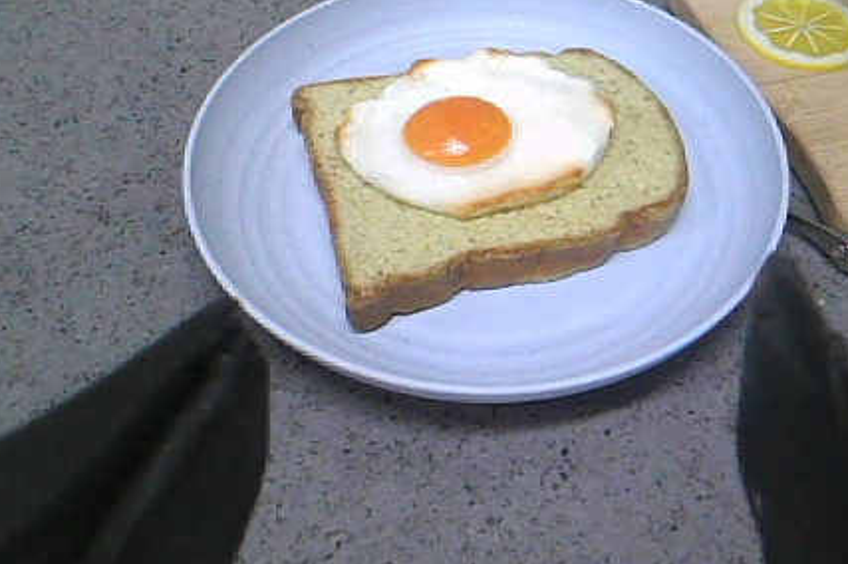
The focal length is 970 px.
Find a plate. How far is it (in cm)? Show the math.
Location: (521, 342)
Opposite edges: (183, 187), (787, 187)
Size in the image = 787 - 183 = 604 px
True size ~ 21.5 cm
Distance from the camera = focal length * true size / size in the image = 970 * 21.5 / 604 = 34.5 cm
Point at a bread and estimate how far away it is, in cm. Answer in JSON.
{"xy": [408, 257], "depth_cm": 33.2}
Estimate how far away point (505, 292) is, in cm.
34.7
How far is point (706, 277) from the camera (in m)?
0.35
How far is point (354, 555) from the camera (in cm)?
28.0
